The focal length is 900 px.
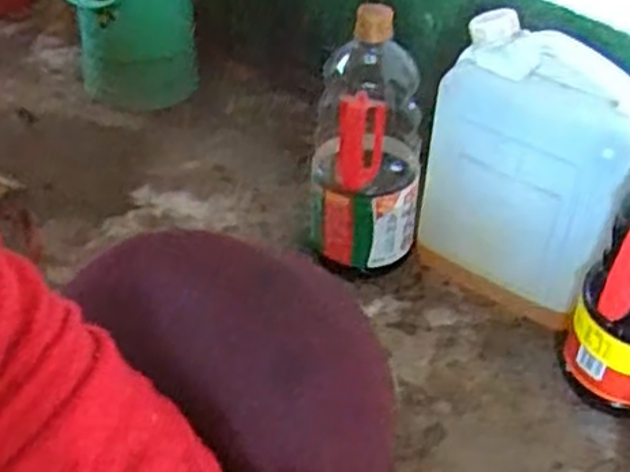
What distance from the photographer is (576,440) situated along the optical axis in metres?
0.848

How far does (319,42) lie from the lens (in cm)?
131.6

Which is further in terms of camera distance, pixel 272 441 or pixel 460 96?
pixel 460 96

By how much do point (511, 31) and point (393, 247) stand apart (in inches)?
10.25

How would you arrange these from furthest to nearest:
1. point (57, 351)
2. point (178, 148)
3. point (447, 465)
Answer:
point (178, 148) > point (447, 465) > point (57, 351)

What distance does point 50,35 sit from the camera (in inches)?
54.11

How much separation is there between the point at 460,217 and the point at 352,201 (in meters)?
0.120

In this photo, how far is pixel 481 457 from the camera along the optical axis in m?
0.837

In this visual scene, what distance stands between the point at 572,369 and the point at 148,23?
0.717 meters

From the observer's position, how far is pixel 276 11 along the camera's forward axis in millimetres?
1327

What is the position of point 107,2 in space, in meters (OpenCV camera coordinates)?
(-0.256, -0.290, 1.126)

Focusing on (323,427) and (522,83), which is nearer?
(323,427)

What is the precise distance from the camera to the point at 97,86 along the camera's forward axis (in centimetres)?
125.4

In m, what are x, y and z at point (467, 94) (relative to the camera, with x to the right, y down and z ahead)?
(0.150, -0.139, 0.886)

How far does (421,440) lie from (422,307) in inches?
6.75

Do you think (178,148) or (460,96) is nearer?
(460,96)

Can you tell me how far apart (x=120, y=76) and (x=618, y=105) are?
0.684m

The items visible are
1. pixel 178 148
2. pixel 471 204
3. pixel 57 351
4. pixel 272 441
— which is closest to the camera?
pixel 57 351

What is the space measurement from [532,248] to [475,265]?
0.082m

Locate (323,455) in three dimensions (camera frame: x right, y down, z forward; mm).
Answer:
(3, 77, 317)

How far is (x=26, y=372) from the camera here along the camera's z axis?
9.68 inches

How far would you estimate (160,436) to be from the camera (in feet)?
0.860

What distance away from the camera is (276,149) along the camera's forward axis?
4.150 ft
